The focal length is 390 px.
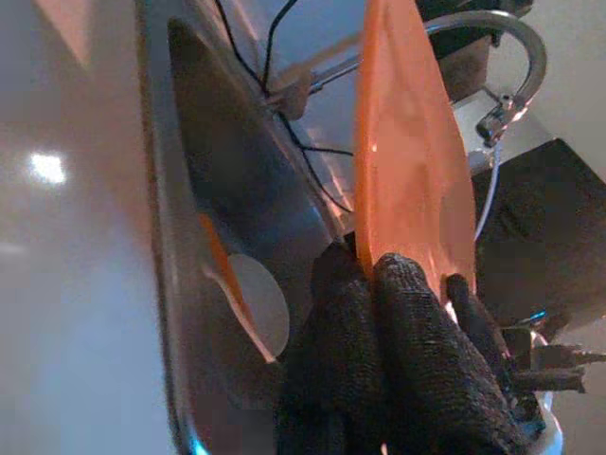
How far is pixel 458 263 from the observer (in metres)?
0.254

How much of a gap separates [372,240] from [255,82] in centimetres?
45.1

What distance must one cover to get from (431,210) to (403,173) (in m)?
0.045

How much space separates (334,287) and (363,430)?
0.092ft

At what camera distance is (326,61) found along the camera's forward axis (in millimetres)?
507

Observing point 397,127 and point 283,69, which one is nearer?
point 397,127

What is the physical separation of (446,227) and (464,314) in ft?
0.181

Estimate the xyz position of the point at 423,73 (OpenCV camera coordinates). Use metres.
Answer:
(0.055, -0.072, 0.179)

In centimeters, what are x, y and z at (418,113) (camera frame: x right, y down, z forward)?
(5.2, -5.3, 17.6)

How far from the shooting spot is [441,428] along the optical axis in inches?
2.18

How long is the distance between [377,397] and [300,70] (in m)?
0.510

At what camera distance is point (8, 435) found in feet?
0.281

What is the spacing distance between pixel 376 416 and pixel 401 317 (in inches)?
0.71

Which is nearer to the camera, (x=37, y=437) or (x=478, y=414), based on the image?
(x=478, y=414)

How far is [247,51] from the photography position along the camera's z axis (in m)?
0.506

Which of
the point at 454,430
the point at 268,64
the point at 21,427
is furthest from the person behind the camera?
the point at 268,64

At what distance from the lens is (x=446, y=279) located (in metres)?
0.234

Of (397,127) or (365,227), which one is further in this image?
(397,127)

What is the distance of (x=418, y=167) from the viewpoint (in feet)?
0.592

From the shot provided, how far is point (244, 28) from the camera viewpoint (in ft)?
1.611

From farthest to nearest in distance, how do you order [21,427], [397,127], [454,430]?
[397,127], [21,427], [454,430]

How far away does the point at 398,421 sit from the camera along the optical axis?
6.1 centimetres

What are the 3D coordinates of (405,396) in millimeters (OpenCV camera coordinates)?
(16, 27, 61)
